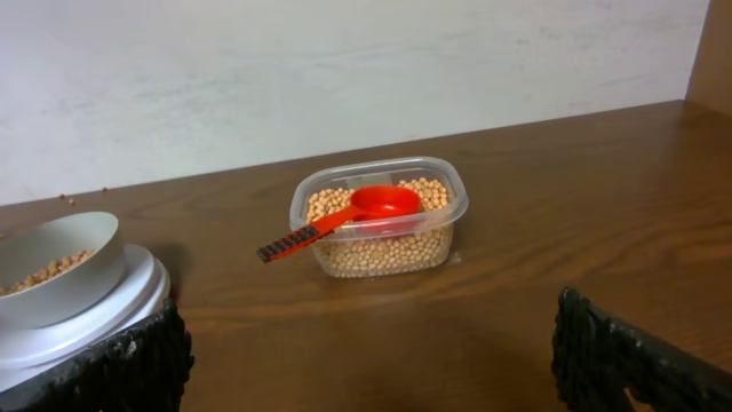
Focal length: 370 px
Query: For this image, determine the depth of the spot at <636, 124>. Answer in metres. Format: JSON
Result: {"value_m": 0.547}
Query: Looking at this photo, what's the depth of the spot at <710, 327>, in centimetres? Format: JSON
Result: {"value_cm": 25.7}
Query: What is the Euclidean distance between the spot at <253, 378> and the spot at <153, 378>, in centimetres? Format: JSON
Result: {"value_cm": 22.4}
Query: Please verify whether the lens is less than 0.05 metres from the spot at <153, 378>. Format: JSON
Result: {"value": false}
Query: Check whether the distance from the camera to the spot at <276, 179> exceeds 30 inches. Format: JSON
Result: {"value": false}
